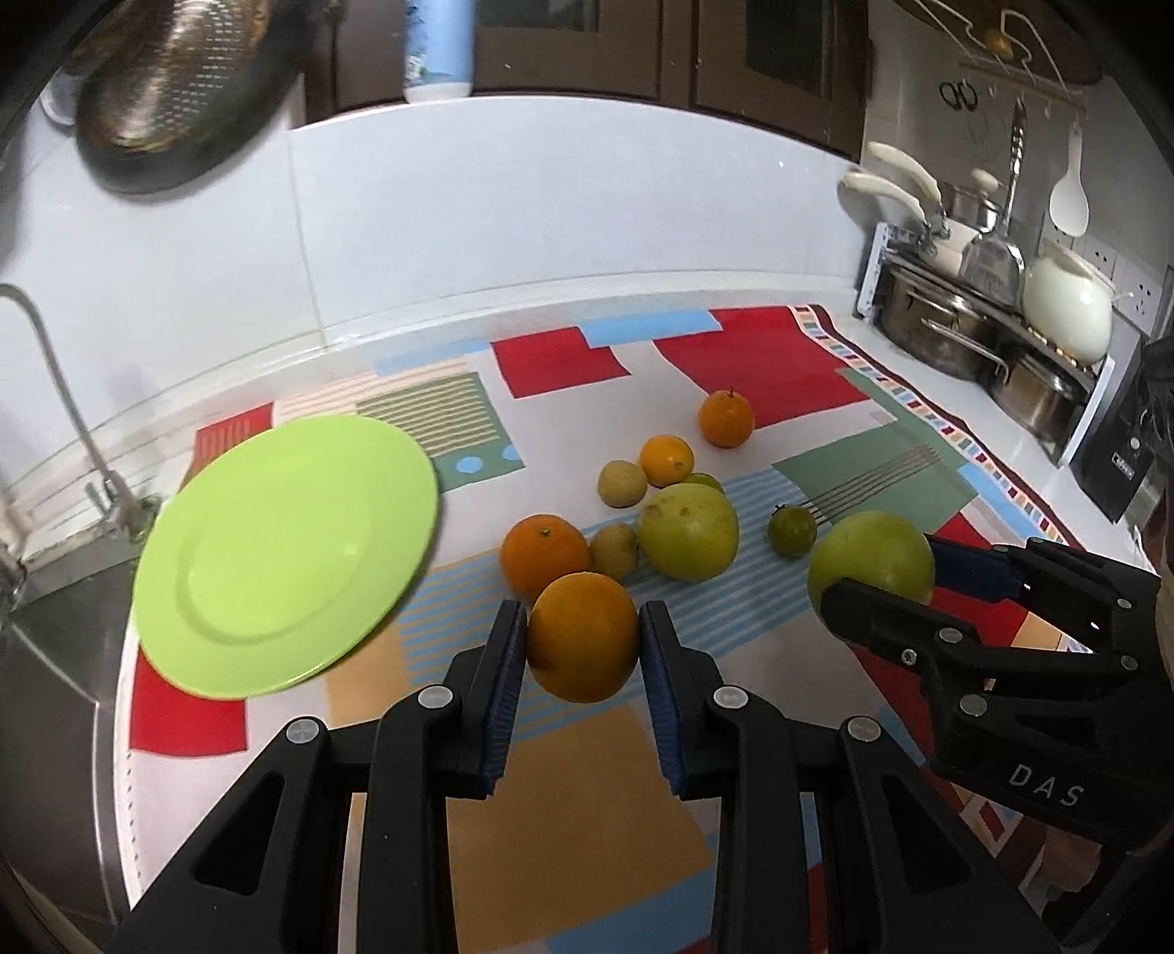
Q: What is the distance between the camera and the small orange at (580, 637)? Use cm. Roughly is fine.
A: The camera is 11 cm from the small orange at (580, 637).
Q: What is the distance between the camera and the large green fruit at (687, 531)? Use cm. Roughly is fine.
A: The camera is 20 cm from the large green fruit at (687, 531).
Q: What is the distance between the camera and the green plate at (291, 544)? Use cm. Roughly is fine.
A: The camera is 23 cm from the green plate at (291, 544).
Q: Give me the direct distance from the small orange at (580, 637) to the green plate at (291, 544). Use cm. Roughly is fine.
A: My estimate is 21 cm.
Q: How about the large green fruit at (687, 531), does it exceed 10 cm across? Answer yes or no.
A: No
